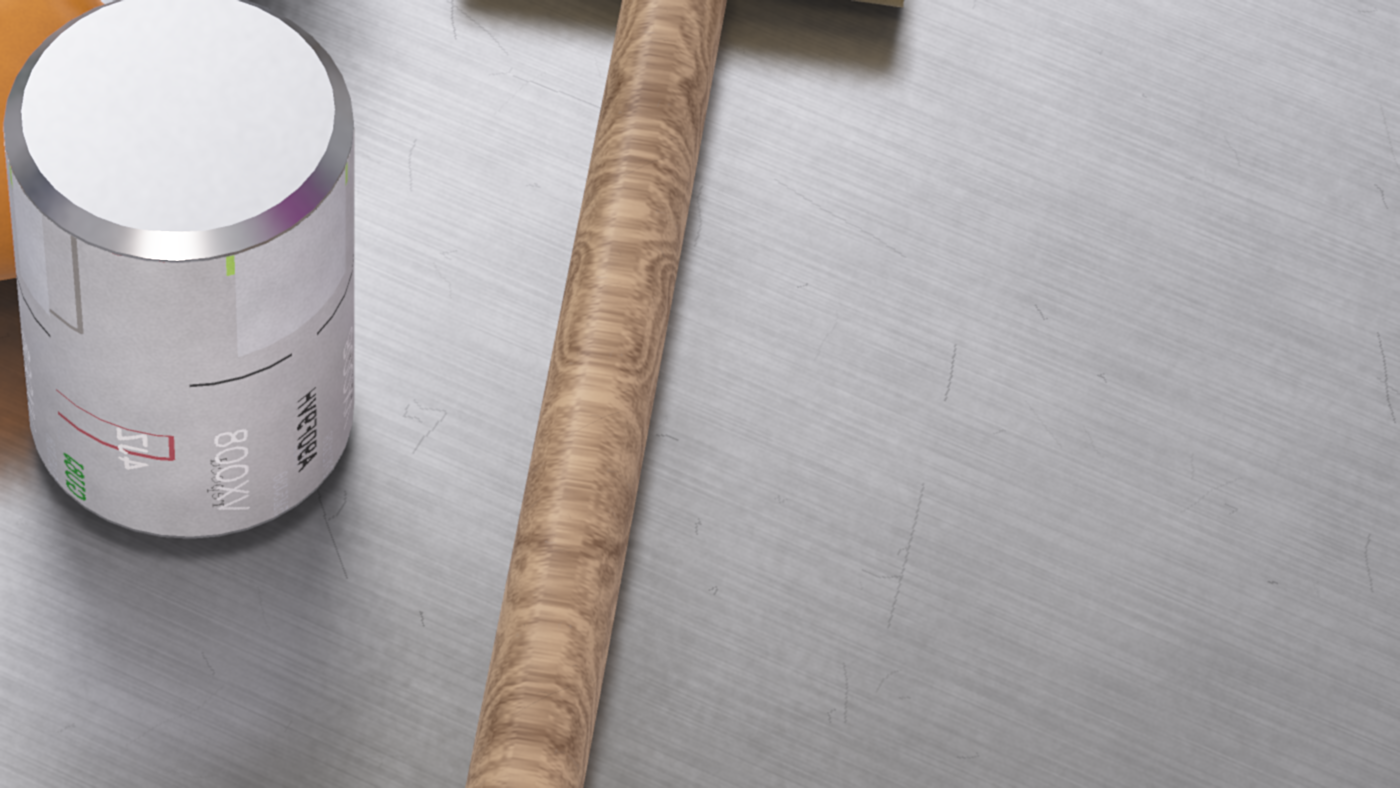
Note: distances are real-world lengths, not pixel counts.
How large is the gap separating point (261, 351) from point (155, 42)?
0.070 m

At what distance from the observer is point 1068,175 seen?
1191mm

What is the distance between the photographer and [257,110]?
104.7cm

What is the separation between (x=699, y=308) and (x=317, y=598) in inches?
4.76

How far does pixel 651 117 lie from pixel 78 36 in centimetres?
16.1

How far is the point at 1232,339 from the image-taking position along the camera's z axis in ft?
3.820

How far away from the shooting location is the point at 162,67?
105.3 cm

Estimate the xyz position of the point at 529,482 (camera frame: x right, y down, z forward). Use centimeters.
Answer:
(-3.8, 2.0, 110.6)

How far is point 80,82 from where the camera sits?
41.29 inches

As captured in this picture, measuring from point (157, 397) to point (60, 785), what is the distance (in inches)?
3.44

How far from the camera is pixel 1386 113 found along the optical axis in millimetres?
1208

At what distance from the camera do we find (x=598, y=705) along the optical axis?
1.094 meters

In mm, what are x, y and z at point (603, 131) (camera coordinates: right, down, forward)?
(-23, -62, 1165)

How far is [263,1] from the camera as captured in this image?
47.62 inches

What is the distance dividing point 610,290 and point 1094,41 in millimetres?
159

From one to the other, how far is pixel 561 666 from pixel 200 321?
0.109 metres

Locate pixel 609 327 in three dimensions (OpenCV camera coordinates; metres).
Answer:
(-0.021, -0.015, 1.124)

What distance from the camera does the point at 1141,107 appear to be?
120.5 cm

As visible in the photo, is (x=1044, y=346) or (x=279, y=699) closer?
(x=279, y=699)

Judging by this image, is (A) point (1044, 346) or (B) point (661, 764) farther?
(A) point (1044, 346)
